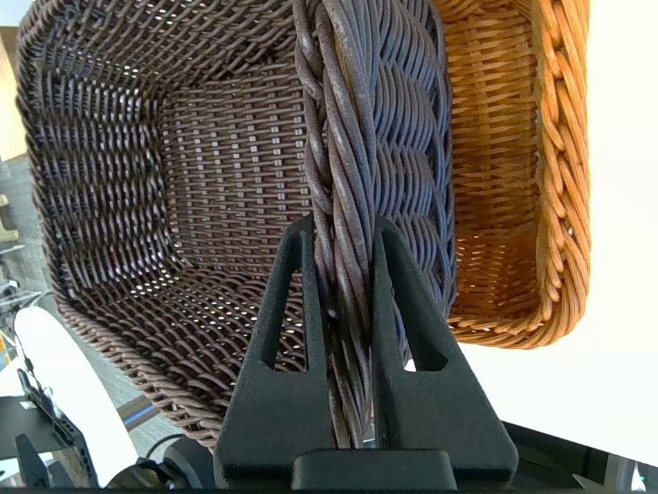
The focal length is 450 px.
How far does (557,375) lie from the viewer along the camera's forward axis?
28.4 centimetres

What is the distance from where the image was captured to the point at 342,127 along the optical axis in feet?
0.392

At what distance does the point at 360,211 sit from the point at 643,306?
0.220m

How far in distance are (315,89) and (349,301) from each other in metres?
0.059

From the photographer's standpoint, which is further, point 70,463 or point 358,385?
point 70,463

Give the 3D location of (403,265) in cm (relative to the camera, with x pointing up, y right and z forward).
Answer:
(-0.5, 2.1, 12.8)

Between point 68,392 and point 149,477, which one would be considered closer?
point 149,477

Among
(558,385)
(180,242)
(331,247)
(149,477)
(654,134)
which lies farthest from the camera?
(149,477)

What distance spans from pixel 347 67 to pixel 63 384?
1229 mm

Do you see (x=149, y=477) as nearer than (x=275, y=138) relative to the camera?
No

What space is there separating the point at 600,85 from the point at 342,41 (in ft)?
0.643

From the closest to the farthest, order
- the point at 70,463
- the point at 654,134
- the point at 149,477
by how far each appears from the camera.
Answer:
the point at 654,134 < the point at 149,477 < the point at 70,463

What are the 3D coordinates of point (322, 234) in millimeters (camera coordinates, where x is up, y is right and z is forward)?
(3, -2, 125)

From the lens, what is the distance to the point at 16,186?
389.6 cm

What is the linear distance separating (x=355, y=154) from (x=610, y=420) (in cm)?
24.7

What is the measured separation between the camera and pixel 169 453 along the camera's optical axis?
1.733 feet

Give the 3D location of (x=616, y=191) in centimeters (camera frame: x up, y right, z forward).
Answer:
(3.1, 15.9, 26.0)

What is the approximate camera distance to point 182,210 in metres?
0.358

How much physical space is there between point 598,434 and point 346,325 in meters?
0.230

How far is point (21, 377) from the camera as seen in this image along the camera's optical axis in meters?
1.338

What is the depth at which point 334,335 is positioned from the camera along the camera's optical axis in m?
0.127

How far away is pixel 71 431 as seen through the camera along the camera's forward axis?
3.559 ft

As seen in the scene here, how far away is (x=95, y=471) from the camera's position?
3.528 feet
